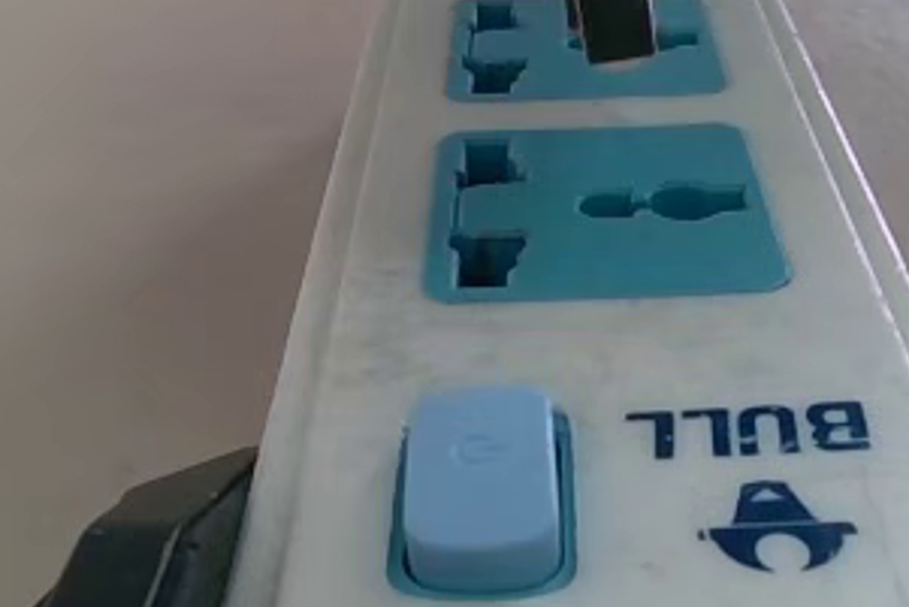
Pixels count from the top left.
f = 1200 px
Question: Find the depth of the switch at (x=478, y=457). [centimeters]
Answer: It's about 8.4 centimeters away.

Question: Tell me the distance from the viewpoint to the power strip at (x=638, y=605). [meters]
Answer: Maybe 0.078 meters.

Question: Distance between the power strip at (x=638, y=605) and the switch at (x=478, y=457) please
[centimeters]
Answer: Looks like 1.6 centimeters.

